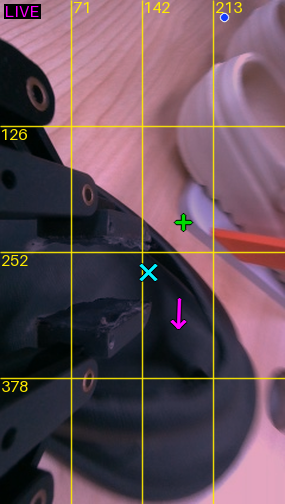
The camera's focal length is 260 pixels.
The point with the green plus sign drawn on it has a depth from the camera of 19.9 cm.
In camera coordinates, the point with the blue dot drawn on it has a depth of 28.4 cm.
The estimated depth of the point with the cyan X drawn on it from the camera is 17.3 cm.
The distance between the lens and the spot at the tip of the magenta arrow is 17.1 cm.
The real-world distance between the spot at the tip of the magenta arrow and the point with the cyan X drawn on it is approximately 4.2 cm.
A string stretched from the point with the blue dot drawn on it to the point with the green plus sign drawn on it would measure 25.8 cm.
